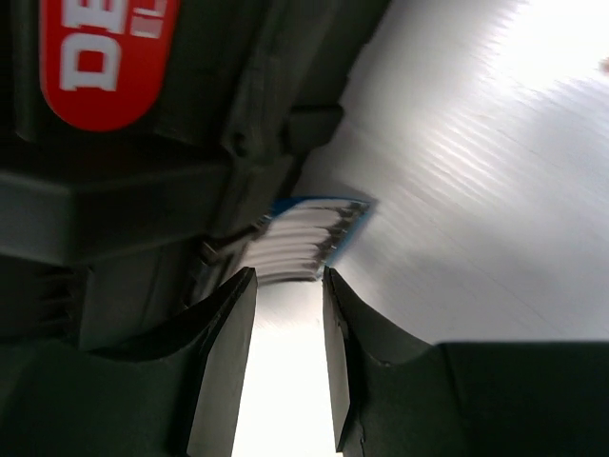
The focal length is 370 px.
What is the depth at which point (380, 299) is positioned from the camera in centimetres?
22.2

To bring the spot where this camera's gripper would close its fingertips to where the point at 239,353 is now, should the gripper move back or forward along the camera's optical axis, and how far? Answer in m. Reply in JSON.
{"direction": "back", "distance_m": 0.035}

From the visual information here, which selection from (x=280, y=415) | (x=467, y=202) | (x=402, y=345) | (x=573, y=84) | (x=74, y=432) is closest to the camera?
(x=74, y=432)

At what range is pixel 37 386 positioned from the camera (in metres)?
0.034

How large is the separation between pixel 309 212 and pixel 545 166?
4.17 inches

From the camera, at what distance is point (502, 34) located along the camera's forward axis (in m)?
0.148

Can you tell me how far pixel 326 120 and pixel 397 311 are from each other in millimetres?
116

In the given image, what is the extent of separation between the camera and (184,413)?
63mm

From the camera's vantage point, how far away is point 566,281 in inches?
6.43

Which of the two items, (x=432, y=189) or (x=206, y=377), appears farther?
(x=432, y=189)

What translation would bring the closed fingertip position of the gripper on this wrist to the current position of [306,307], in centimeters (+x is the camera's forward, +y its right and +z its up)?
(11.1, 0.8, -3.4)

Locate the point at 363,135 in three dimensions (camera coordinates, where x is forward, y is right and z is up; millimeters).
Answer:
(196, 31, 52)

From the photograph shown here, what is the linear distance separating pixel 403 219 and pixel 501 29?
93mm

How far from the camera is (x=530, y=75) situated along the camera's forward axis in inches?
5.82

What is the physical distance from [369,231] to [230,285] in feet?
0.364

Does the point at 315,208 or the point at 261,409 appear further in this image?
the point at 261,409

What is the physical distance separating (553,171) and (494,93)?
0.134 feet

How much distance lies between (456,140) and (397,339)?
0.404 ft

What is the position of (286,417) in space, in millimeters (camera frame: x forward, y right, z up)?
(313, -15, -155)

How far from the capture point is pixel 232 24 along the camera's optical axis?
0.098 metres

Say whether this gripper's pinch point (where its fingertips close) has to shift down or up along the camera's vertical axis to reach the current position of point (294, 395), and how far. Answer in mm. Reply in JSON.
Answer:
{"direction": "down", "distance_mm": 113}

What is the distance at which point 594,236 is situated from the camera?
0.153 metres

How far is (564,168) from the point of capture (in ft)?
0.495

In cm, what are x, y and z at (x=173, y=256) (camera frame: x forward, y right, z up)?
(16.4, -5.8, -1.0)

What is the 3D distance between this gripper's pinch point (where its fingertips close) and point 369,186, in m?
0.080

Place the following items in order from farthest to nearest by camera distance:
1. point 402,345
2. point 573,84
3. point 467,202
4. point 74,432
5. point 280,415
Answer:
point 280,415 → point 467,202 → point 573,84 → point 402,345 → point 74,432

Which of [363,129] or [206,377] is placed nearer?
[206,377]
